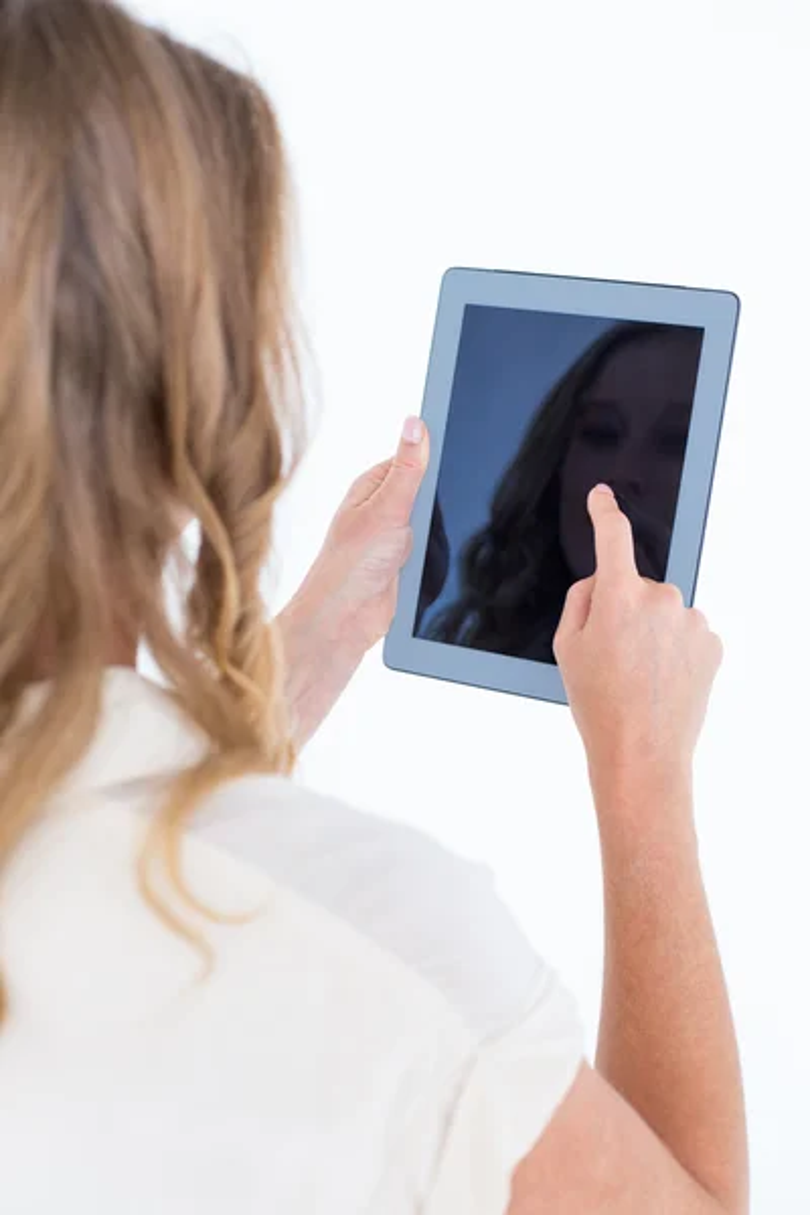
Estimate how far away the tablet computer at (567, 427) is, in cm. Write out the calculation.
Opposite edges: (592, 279), (529, 698)
Actual size ≈ 30.4 cm
Apparent size = √((592 − 529)² + (698 − 279)²) = 424 px
Focal length ≈ 1330 px
Depth = focal length × actual size / apparent size = 1330 × 30.4 / 424 = 95.4 cm
